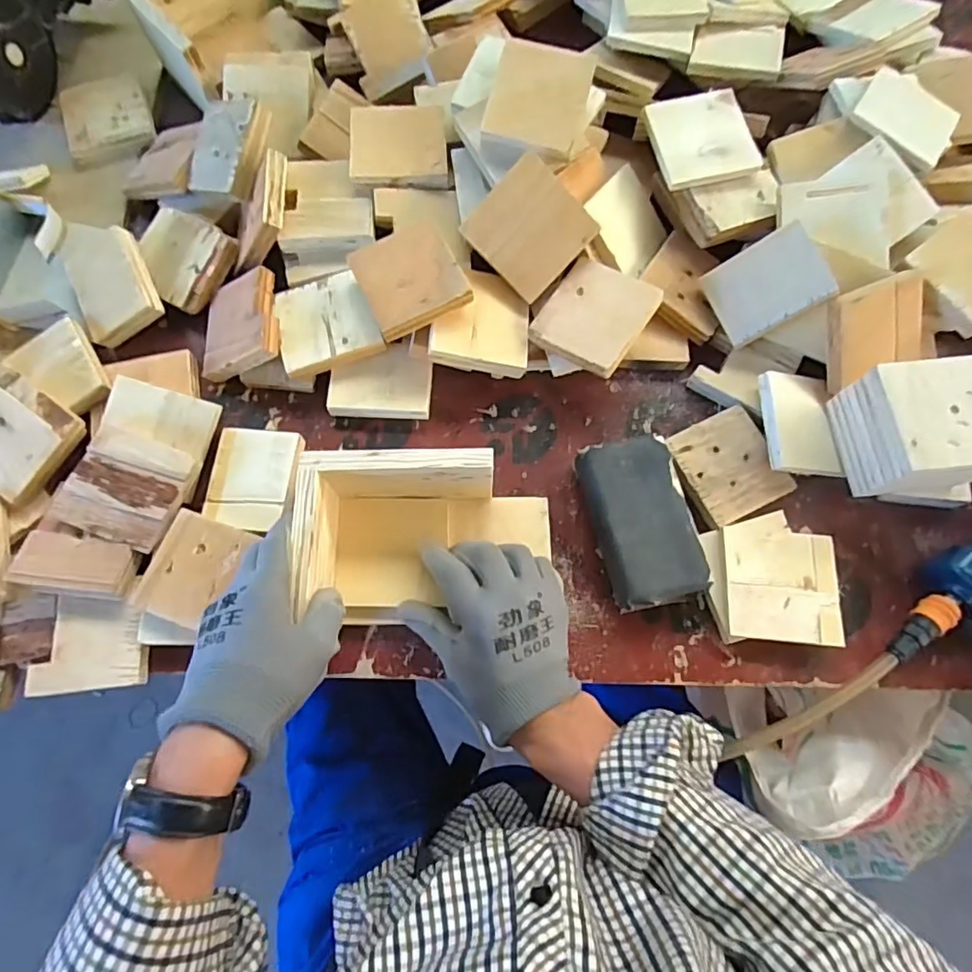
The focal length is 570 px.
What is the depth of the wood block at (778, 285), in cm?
50.2
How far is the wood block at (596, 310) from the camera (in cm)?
50.0
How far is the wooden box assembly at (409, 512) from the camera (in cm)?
44.1
